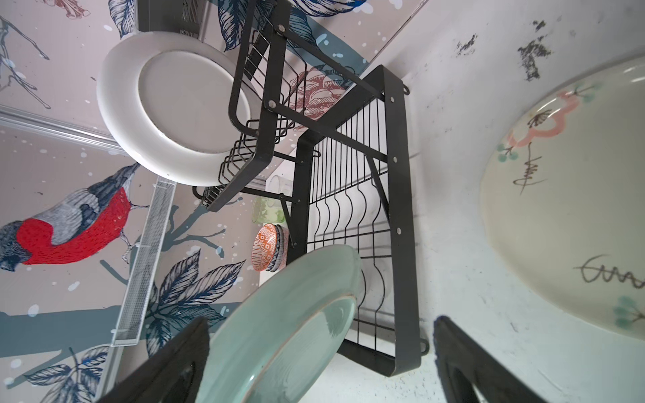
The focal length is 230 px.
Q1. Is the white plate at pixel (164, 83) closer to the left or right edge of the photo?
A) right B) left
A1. B

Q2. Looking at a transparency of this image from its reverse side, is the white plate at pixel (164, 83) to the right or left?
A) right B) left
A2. A

